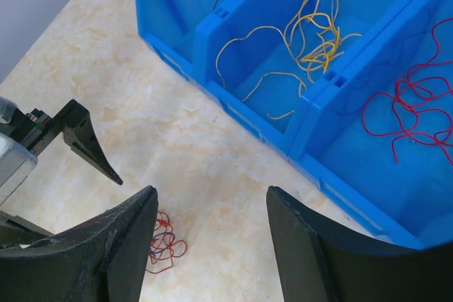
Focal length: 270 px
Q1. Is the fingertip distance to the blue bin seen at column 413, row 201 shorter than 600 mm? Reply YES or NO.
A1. YES

